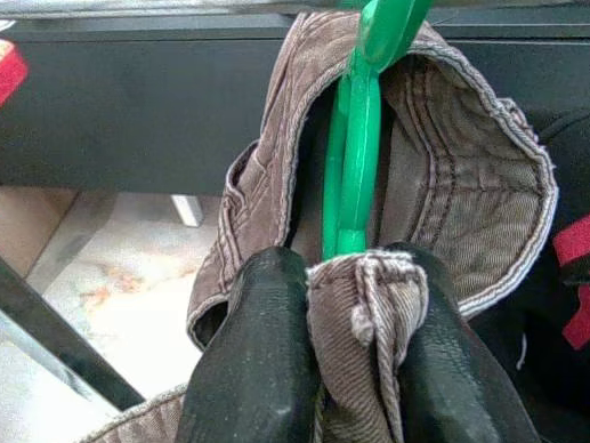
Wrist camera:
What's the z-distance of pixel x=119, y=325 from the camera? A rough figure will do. approx. 92 centimetres
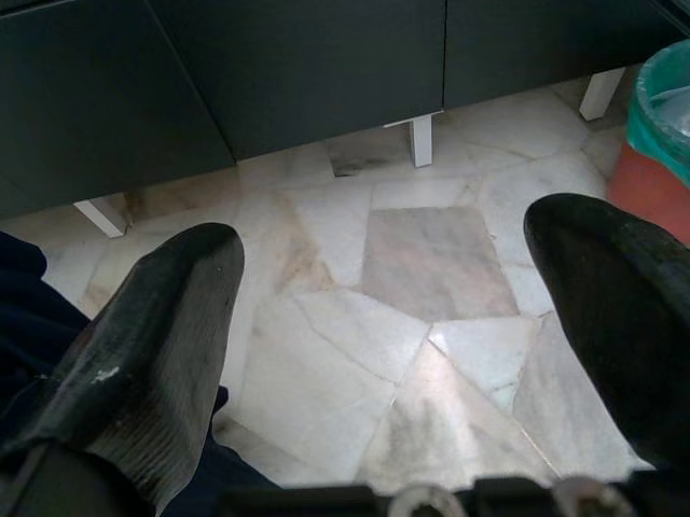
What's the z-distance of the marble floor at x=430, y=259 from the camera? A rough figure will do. approx. 84 centimetres
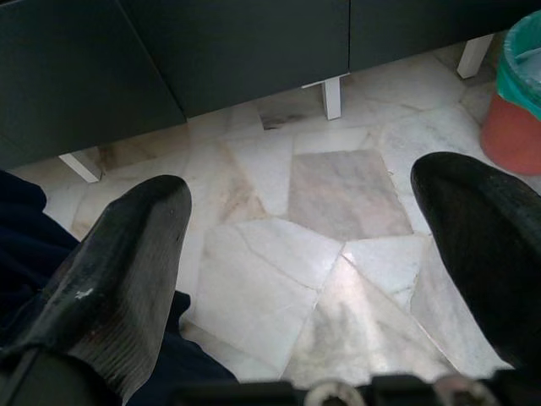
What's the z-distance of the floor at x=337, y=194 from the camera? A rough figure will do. approx. 83 centimetres
